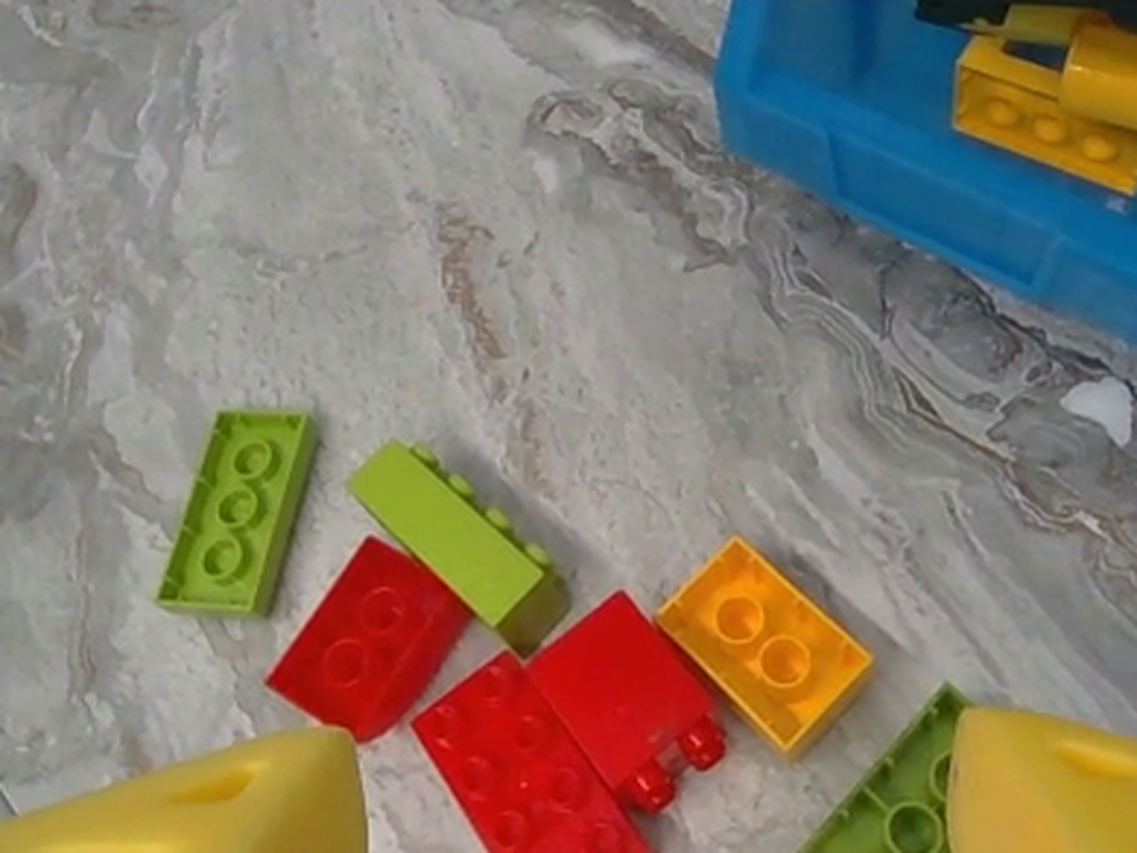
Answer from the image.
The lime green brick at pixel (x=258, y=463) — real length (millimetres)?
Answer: 64
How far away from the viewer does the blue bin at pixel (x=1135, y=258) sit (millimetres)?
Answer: 288
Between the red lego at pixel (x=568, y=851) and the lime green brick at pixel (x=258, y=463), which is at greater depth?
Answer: lime green brick
